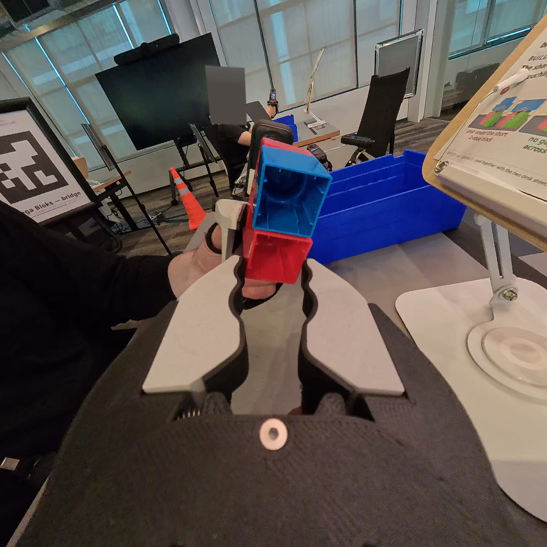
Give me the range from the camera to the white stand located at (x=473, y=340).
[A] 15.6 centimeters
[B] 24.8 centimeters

[B] 24.8 centimeters

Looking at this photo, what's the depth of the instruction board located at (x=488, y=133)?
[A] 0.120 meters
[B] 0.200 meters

[B] 0.200 meters

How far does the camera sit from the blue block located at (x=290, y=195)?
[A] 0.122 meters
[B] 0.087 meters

[A] 0.122 meters

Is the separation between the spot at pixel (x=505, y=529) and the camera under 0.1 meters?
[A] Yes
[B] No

[A] Yes

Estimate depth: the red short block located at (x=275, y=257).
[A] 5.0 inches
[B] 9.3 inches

[A] 5.0 inches

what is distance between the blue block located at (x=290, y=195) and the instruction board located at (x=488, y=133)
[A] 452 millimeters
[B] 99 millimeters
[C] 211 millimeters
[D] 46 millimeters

[C] 211 millimeters

